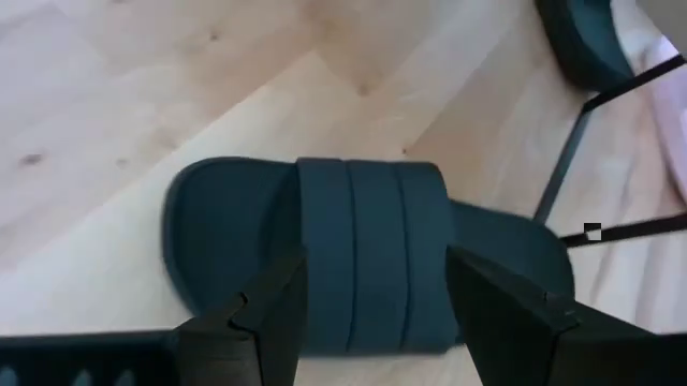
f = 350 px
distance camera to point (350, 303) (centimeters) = 13.5
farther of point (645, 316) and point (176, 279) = point (645, 316)
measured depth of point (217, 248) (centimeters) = 15.1
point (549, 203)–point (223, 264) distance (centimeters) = 25.4
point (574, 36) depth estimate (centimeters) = 33.1
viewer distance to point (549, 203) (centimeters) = 28.0
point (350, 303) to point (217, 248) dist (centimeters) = 6.3
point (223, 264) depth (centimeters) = 15.0
